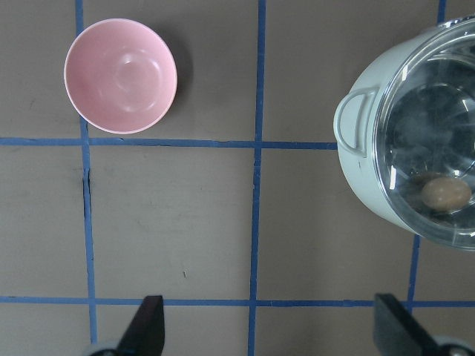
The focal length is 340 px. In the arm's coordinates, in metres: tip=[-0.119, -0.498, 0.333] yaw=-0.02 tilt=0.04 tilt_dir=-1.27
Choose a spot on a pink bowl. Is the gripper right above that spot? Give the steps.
Pink bowl: at (119, 66)
Going straight down, the gripper lands at: (245, 186)
Offset right in the picture ≈ -0.166 m
Offset up in the picture ≈ 0.165 m
Picture right, in the arm's axes = (cos(yaw), sin(yaw)) = (cos(-0.02), sin(-0.02)) = (1.000, -0.020)
Picture up, in the arm's axes = (-sin(yaw), cos(yaw)) = (0.020, 1.000)
Move = offset right × picture right + offset up × picture up = -0.166 × (1.000, -0.020) + 0.165 × (0.020, 1.000) = (-0.163, 0.168) m
Target = tip + move = (-0.119, -0.498) + (-0.163, 0.168) = (-0.282, -0.330) m
Distance to move = √((-0.163)² + 0.168²) = 0.234 m
Lined up (within 0.02 m)? 0.234 ≥ 0.02, so no
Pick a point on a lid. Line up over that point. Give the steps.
Lid: at (424, 129)
Going straight down, the gripper lands at: (245, 186)
Offset right in the picture ≈ 0.232 m
Offset up in the picture ≈ 0.079 m
Picture right, in the arm's axes = (cos(yaw), sin(yaw)) = (cos(-0.02), sin(-0.02)) = (1.000, -0.020)
Picture up, in the arm's axes = (-sin(yaw), cos(yaw)) = (0.020, 1.000)
Move = offset right × picture right + offset up × picture up = 0.232 × (1.000, -0.020) + 0.079 × (0.020, 1.000) = (0.234, 0.074) m
Target = tip + move = (-0.119, -0.498) + (0.234, 0.074) = (0.115, -0.424) m
Distance to move = √(0.234² + 0.074²) = 0.245 m
Lined up before moving (within 0.02 m)? 0.245 ≥ 0.02, so no
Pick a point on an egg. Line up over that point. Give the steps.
Egg: at (444, 193)
Going straight down, the gripper lands at: (245, 186)
Offset right in the picture ≈ 0.242 m
Offset up in the picture ≈ 0.001 m
Picture right, in the arm's axes = (cos(yaw), sin(yaw)) = (cos(-0.02), sin(-0.02)) = (1.000, -0.020)
Picture up, in the arm's axes = (-sin(yaw), cos(yaw)) = (0.020, 1.000)
Move = offset right × picture right + offset up × picture up = 0.242 × (1.000, -0.020) + 0.001 × (0.020, 1.000) = (0.242, -0.004) m
Target = tip + move = (-0.119, -0.498) + (0.242, -0.004) = (0.123, -0.502) m
Distance to move = √(0.242² + (-0.004)²) = 0.242 m
Lined up before moving (within 0.02 m)? 0.242 ≥ 0.02, so no
